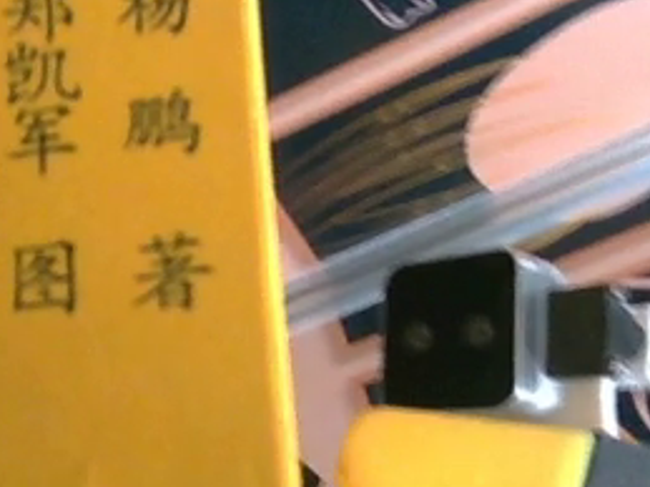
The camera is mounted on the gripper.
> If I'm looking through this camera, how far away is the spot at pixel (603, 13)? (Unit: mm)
828 mm.
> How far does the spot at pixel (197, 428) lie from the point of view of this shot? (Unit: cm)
5.0 cm.
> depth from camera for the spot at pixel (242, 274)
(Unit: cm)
5.3 cm.
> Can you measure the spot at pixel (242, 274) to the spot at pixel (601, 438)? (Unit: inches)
5.1 in.
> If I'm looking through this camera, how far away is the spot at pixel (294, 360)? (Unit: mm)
1004 mm.
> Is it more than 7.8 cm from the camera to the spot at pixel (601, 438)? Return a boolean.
True
